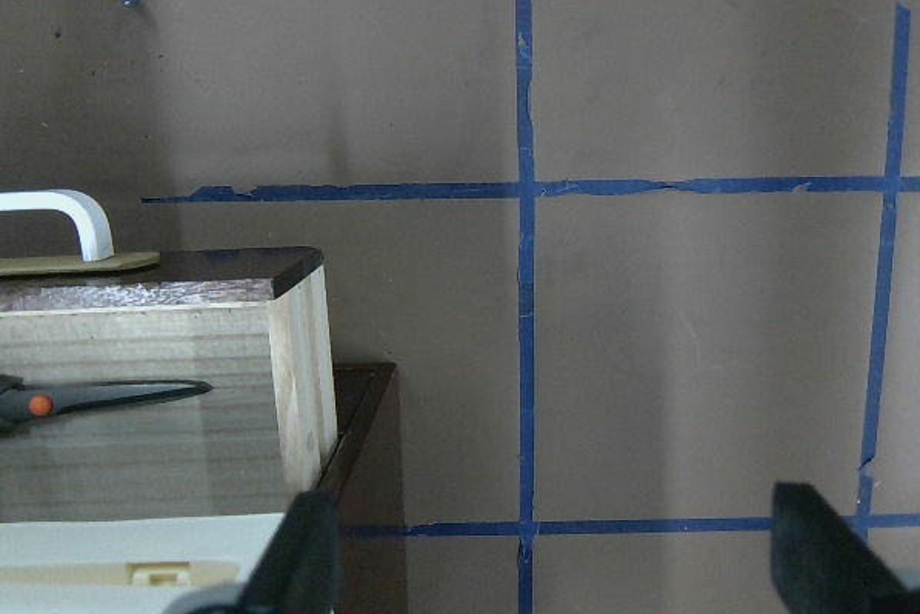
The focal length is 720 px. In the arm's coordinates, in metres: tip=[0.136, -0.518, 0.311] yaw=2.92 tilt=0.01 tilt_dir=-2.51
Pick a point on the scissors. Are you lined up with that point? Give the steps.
Scissors: pixel (22, 402)
Where the gripper would land: (512, 281)
Gap right in the image ≈ -0.226 m
Gap up in the image ≈ -0.026 m
Image right, in the arm's axes = (cos(yaw), sin(yaw)) = (cos(2.92), sin(2.92)) = (-0.976, 0.220)
Image up, in the arm's axes = (-sin(yaw), cos(yaw)) = (-0.220, -0.976)
Move = gap right × image right + gap up × image up = -0.226 × (-0.976, 0.220) + (-0.026) × (-0.220, -0.976) = (0.226, -0.024) m
Goal = tip + move = (0.136, -0.518) + (0.226, -0.024) = (0.362, -0.542) m
Distance to move = √(0.226² + (-0.024)²) = 0.227 m
Lined up (within 0.02 m)? 0.227 ≥ 0.02, so no
